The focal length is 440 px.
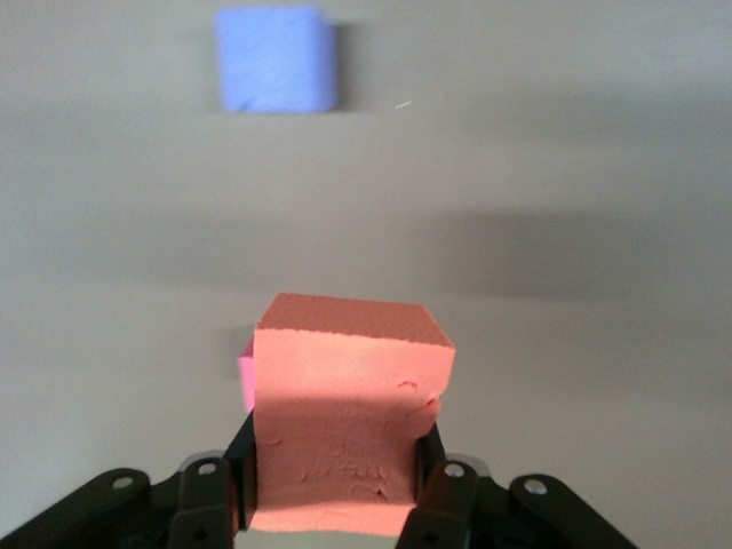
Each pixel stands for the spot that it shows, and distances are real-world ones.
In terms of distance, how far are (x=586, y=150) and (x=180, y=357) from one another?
0.414 m

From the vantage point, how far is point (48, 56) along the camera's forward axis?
346mm

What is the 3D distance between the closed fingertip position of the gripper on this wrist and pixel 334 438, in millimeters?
37

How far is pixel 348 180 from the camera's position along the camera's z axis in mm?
357

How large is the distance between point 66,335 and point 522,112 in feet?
1.583

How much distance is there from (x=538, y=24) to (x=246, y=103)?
0.203 meters

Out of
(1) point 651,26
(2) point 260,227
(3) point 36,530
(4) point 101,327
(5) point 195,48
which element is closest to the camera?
(3) point 36,530

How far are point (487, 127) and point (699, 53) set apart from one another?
5.58 inches

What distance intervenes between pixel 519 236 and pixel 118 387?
1.442ft

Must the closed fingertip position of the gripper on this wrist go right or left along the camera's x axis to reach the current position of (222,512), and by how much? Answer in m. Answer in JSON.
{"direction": "left", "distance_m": 0.020}

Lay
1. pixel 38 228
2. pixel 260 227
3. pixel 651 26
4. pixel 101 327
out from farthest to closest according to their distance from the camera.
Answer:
1. pixel 101 327
2. pixel 38 228
3. pixel 260 227
4. pixel 651 26

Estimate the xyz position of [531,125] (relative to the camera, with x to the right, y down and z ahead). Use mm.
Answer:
(119, -113, 324)

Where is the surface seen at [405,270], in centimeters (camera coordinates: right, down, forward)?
(3.1, -0.8, 38.3)

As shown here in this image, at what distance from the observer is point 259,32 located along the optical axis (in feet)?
0.887

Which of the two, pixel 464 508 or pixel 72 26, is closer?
pixel 464 508

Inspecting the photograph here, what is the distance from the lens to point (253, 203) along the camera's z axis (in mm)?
375

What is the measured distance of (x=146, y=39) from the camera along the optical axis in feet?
1.090

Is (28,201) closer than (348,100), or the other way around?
(348,100)

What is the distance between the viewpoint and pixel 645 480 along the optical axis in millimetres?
443

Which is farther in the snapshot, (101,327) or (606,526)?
(101,327)

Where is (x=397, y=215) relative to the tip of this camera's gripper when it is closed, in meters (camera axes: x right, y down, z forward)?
(0.033, -0.115, 0.200)

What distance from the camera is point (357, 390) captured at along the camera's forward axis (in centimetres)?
12.7

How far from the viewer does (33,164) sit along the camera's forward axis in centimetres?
38.4

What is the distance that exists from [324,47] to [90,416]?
1.550ft

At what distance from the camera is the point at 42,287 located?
0.437 metres

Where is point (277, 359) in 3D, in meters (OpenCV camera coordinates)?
(-0.026, 0.022, 0.124)

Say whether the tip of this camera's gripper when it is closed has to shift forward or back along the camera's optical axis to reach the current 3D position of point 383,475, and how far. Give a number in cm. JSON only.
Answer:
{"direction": "back", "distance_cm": 3.0}
